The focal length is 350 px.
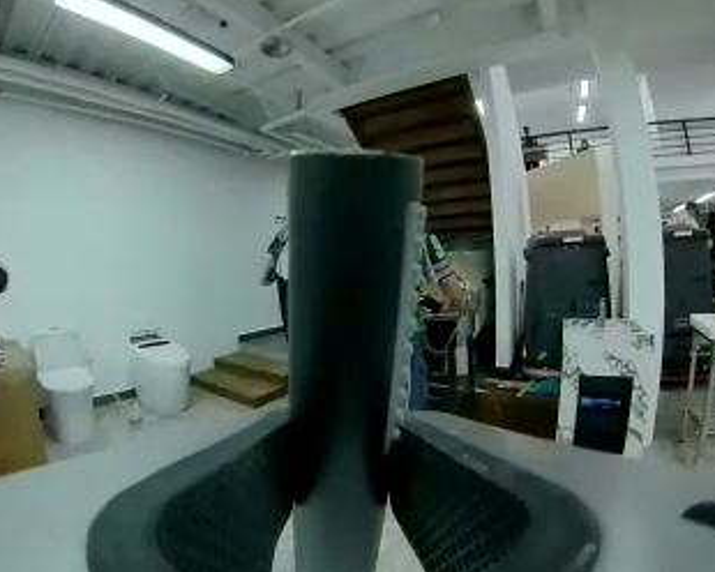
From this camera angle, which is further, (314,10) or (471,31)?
(471,31)

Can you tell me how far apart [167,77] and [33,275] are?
6.487ft

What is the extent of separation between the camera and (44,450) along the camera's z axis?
59.39 inches

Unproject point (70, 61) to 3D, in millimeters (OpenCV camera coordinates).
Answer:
(-2319, -1774, 1926)

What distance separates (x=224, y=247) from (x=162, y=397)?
5.632ft

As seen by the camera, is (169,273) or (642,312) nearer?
(642,312)

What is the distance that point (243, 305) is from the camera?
3850mm

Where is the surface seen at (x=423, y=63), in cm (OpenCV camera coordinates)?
(51.6, -165.8, 228.0)

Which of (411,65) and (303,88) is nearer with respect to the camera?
(411,65)

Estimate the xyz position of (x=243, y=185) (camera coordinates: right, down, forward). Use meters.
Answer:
(-1.320, -1.154, 3.768)

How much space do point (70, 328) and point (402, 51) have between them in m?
3.381

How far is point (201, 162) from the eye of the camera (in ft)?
10.605

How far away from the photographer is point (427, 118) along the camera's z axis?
10.059ft

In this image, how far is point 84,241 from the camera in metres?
2.285

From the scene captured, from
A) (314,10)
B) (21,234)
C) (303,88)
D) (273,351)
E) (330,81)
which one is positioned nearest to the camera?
(314,10)

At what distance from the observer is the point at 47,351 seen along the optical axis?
6.363 feet

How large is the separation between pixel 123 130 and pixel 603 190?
4.459m

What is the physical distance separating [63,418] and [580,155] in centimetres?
488.2

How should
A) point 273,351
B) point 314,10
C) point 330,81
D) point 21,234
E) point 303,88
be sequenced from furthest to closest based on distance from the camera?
point 273,351 > point 303,88 > point 330,81 > point 21,234 > point 314,10

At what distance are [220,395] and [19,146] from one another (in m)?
2.608

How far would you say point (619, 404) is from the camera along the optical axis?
152.8 centimetres

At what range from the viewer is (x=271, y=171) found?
4149mm

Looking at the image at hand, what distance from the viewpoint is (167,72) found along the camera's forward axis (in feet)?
7.785
